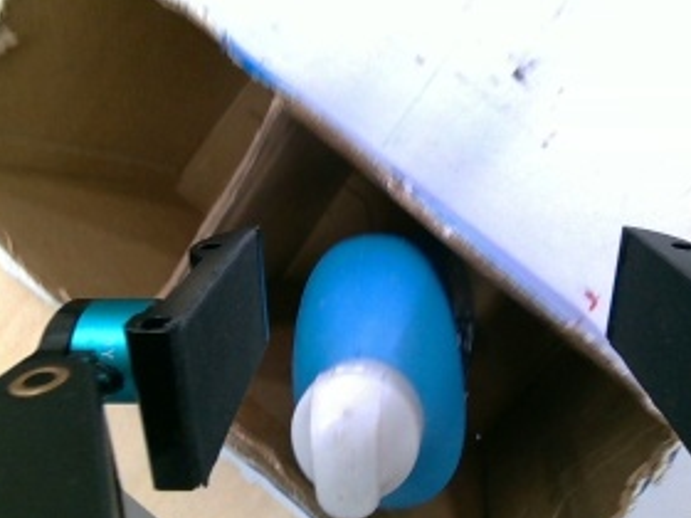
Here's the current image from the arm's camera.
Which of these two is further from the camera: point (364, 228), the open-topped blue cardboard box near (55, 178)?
point (364, 228)
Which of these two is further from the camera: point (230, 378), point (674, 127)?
point (674, 127)
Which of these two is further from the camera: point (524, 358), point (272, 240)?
point (524, 358)
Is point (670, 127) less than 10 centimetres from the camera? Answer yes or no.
no
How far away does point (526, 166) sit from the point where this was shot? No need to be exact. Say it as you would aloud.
thirty centimetres
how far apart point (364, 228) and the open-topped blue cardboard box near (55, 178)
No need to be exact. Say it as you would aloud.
sixteen centimetres
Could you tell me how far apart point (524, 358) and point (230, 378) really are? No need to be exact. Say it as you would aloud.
twenty-five centimetres
